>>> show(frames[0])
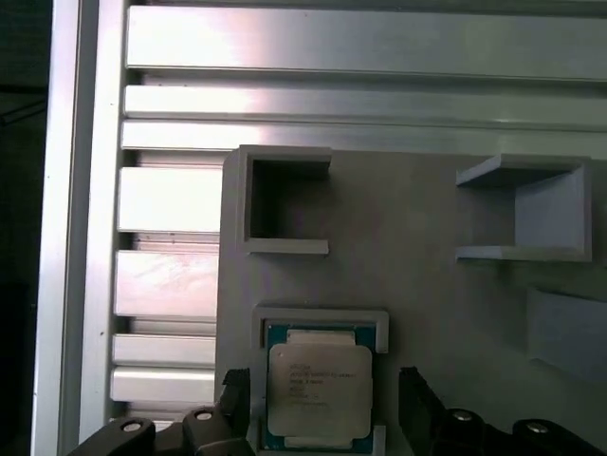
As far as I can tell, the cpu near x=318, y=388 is 15 centimeters from the camera.
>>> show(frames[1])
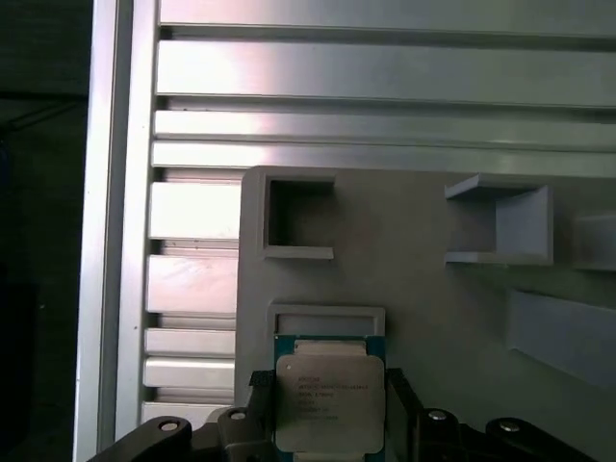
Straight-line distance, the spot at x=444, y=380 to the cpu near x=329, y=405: 8 centimeters.
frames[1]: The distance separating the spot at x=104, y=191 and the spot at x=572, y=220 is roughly 25 centimeters.
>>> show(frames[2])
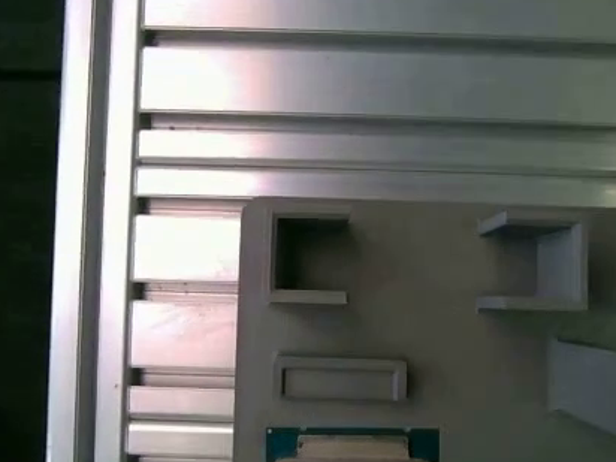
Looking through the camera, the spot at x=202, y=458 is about 27 centimeters away.
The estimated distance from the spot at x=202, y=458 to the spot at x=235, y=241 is 10 centimeters.
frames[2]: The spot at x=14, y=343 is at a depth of 112 centimeters.
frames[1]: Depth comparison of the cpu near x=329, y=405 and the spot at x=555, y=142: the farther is the spot at x=555, y=142.
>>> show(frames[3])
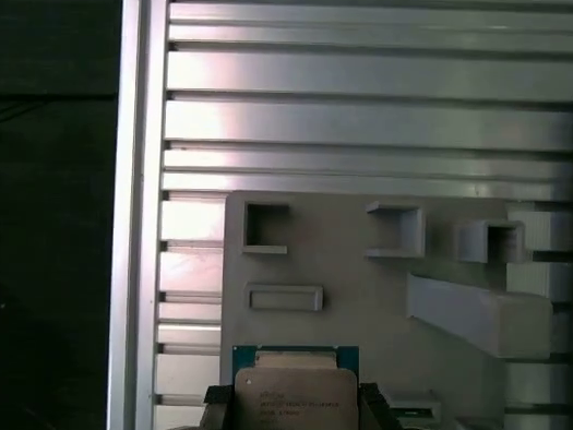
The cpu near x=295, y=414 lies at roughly 15 centimeters from the camera.
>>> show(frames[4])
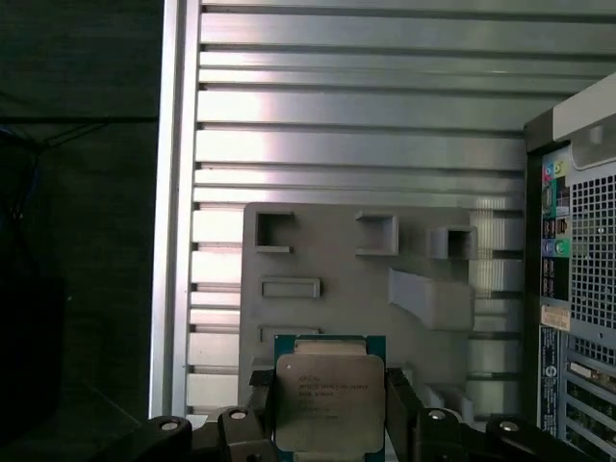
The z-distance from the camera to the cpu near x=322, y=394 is 15 centimeters.
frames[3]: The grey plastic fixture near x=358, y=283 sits 33 centimeters from the camera.
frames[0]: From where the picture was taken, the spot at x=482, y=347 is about 17 centimeters away.
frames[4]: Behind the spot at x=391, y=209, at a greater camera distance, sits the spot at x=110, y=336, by 84 centimeters.
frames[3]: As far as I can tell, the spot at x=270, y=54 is 35 centimeters from the camera.
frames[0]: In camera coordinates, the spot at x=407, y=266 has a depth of 17 centimeters.
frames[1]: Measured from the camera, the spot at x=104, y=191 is 21 centimeters away.
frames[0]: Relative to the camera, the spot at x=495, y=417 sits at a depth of 17 centimeters.
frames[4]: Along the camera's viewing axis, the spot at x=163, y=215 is 38 centimeters out.
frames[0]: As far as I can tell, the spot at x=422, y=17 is 18 centimeters from the camera.
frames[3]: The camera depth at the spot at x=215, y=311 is 33 centimeters.
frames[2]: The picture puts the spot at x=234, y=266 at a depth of 28 centimeters.
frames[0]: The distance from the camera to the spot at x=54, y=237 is 18 centimeters.
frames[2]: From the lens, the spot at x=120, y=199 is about 28 centimeters away.
